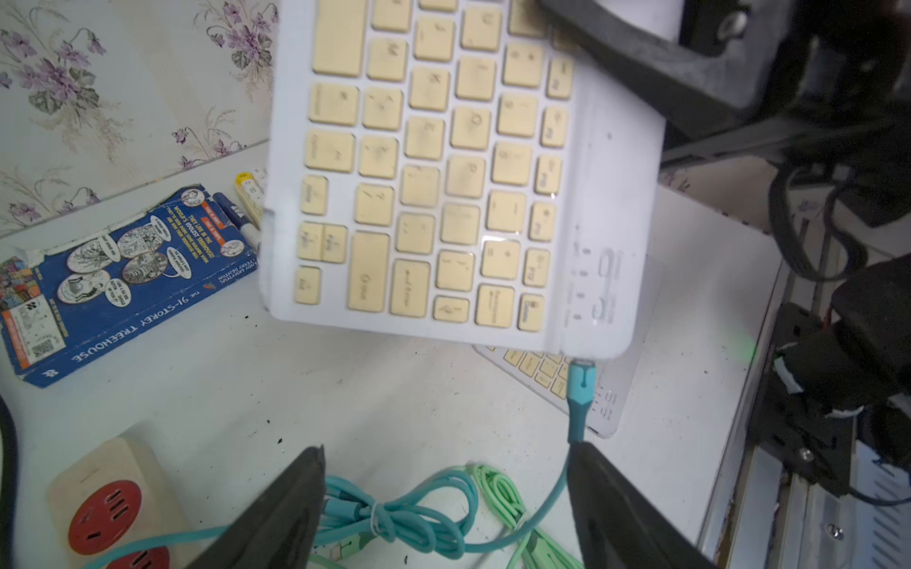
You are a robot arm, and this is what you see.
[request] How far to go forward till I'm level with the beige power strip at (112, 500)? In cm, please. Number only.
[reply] 6.2
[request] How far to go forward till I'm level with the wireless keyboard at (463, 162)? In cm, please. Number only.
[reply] 6.5
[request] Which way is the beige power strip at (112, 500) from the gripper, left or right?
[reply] left
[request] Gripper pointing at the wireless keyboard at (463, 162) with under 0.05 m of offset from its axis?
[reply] no
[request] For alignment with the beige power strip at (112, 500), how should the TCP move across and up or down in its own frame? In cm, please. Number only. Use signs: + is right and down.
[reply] [-22.0, 12.6]
